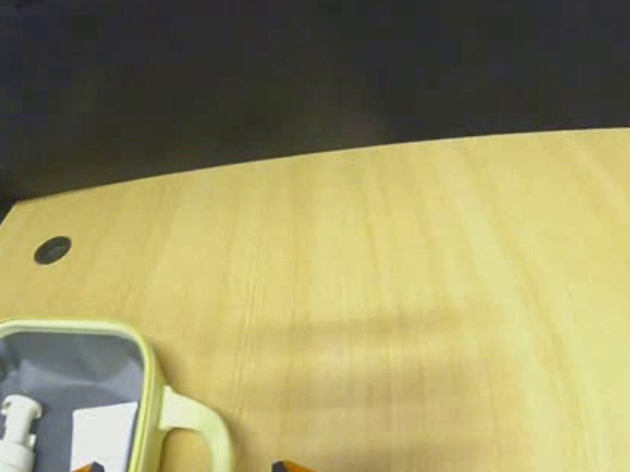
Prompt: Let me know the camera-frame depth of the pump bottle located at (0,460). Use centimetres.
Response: 28.2 centimetres

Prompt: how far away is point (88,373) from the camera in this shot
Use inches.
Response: 15.1 inches

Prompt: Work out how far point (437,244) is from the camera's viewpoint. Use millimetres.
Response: 484 millimetres

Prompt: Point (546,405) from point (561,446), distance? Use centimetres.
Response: 4.1 centimetres

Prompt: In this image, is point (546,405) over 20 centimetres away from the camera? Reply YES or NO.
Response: YES

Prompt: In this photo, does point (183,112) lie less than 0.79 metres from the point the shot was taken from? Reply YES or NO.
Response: YES

